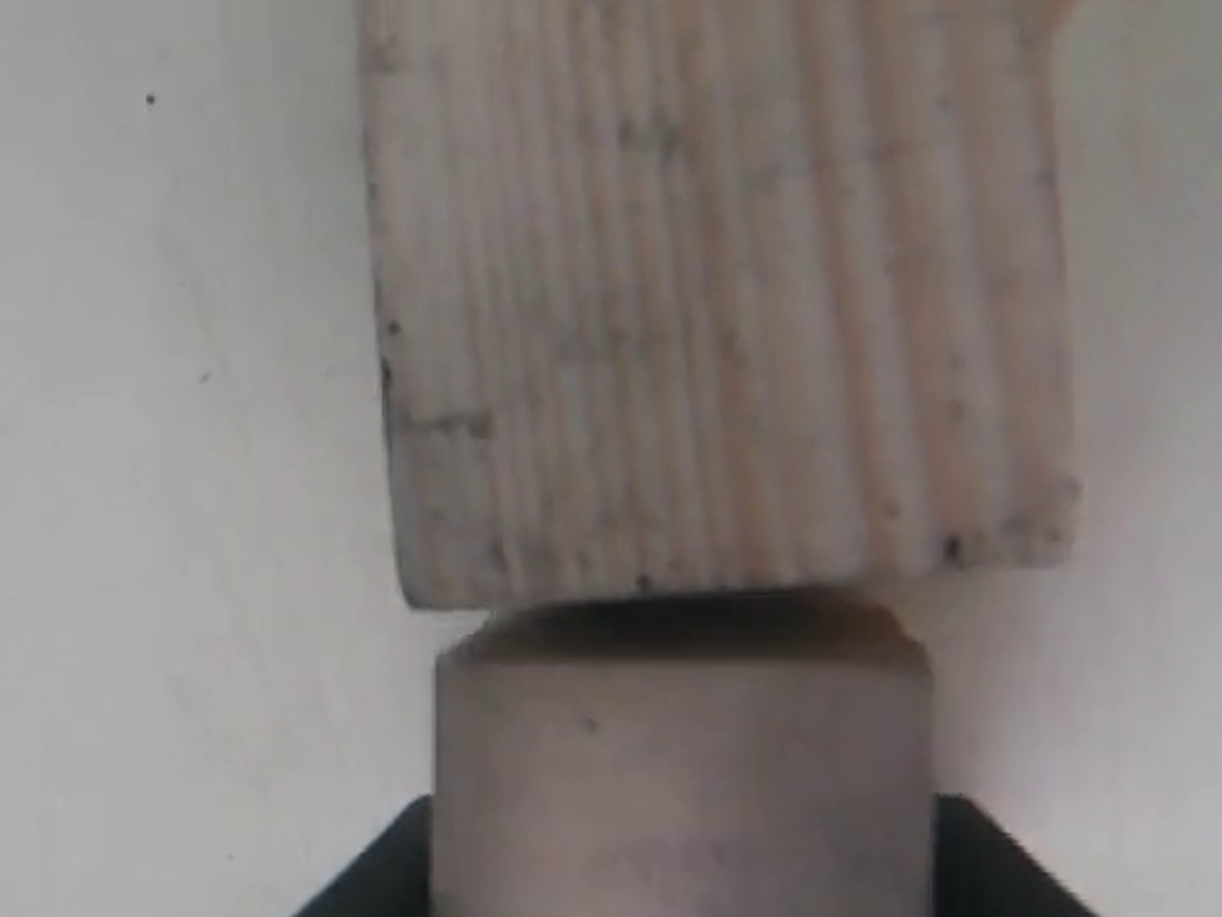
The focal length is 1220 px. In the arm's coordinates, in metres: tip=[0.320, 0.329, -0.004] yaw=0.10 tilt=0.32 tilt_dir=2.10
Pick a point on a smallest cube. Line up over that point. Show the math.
Smallest cube: at (680, 878)
Spot straight below the gripper: (682, 871)
Error right in the picture ≈ 0.003 m
Error up in the picture ≈ 0.009 m
Picture right, in the arm's axes = (cos(yaw), sin(yaw)) = (cos(0.10), sin(0.10)) = (0.995, 0.100)
Picture up, in the arm's axes = (-sin(yaw), cos(yaw)) = (-0.100, 0.995)
Move = error right · picture right + error up · picture up = 0.003 · (0.995, 0.100) + 0.009 · (-0.100, 0.995) = (0.002, 0.009) m
Target = tip + move = (0.320, 0.329) + (0.002, 0.009) = (0.322, 0.338) m
Length of the move = √(0.002² + 0.009²) = 0.009 m
Already lined up (within 0.02 m)? 0.009 < 0.02, so yes
